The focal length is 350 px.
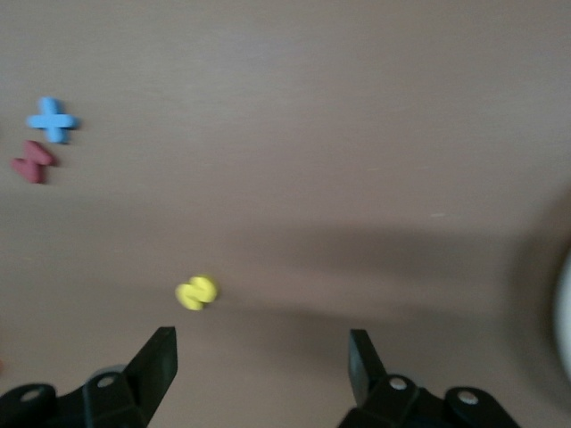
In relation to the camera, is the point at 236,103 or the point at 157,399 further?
the point at 236,103

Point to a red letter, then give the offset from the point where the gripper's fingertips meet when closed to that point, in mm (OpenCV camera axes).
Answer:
(33,160), offset (-169, -98, 77)

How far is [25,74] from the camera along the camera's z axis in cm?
23.9

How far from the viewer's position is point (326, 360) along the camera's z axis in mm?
252

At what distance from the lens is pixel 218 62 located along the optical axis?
0.743 feet

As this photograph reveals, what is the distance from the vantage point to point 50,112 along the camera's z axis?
0.763ft

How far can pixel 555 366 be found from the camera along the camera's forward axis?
236 millimetres

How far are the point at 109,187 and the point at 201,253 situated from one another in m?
0.081

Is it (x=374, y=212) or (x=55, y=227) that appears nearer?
(x=374, y=212)

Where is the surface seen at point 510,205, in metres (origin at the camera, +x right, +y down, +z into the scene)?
(0.146, -0.007, 0.224)

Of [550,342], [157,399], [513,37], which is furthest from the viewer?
[550,342]

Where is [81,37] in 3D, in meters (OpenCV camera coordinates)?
(-0.140, -0.121, 0.232)

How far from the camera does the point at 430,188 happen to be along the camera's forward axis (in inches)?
8.94

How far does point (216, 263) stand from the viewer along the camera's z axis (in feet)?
0.813

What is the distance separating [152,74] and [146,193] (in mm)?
81

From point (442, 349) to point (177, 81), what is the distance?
261 mm

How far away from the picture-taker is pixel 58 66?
0.236m

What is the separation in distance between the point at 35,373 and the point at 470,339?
13.22 inches
